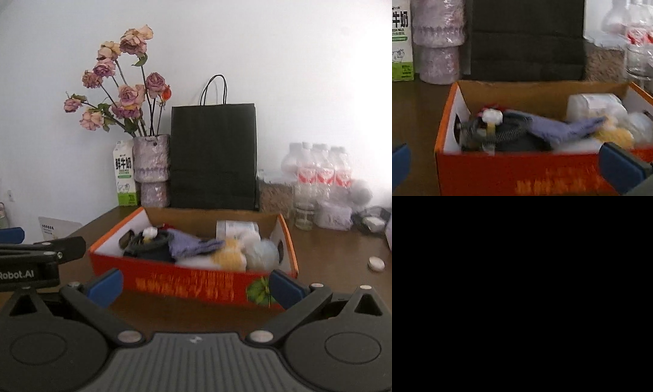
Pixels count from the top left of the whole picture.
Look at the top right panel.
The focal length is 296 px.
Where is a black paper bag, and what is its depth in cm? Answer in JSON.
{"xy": [530, 13], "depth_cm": 64.0}
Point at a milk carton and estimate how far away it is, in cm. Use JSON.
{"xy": [398, 41], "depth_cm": 67.5}
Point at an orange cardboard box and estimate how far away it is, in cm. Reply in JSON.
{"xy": [547, 175], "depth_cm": 31.0}
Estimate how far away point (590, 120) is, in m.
0.375
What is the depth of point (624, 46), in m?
0.652
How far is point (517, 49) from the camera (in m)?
0.661
